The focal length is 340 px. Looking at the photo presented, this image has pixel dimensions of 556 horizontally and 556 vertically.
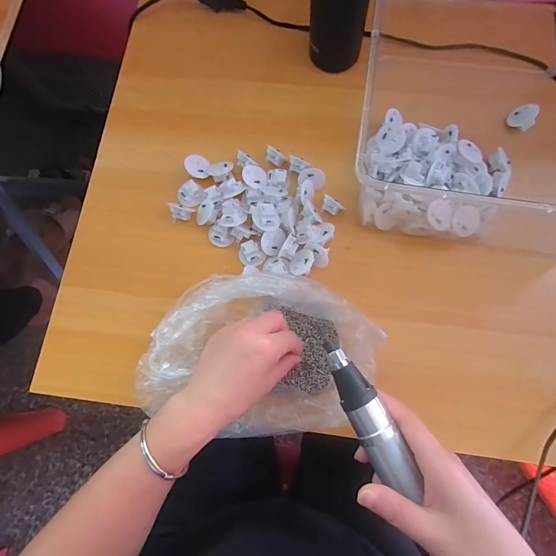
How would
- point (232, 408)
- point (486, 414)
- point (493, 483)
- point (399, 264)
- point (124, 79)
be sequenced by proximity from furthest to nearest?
1. point (493, 483)
2. point (124, 79)
3. point (399, 264)
4. point (486, 414)
5. point (232, 408)

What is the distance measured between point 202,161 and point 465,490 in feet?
1.38

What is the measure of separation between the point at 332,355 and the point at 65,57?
1135 mm

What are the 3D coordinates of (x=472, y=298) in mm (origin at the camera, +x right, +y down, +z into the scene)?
(235, 25, 406)

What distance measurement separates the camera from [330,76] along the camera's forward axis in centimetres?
48.6

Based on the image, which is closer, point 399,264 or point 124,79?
point 399,264

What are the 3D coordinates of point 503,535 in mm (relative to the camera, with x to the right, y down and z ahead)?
(145, 165, 217)

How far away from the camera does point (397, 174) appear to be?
1.302 feet

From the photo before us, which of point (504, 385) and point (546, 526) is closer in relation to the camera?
point (504, 385)

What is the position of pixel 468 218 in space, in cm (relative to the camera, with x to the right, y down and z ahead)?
(21.2, -6.5, 37.4)

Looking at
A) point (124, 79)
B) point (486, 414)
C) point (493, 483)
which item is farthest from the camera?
point (493, 483)

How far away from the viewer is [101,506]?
26.6cm

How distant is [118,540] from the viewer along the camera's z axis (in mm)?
278

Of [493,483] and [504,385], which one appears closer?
[504,385]

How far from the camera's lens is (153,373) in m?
0.34

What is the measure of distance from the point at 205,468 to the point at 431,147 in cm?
46.6

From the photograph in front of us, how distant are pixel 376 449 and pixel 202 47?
1.885 feet

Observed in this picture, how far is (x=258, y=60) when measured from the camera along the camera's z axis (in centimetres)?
51.2

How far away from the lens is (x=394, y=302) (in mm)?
421

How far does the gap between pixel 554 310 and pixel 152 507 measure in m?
0.46

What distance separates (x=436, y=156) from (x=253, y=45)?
1.095 ft

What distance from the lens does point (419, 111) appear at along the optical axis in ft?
1.51

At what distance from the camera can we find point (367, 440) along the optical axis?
0.867 feet
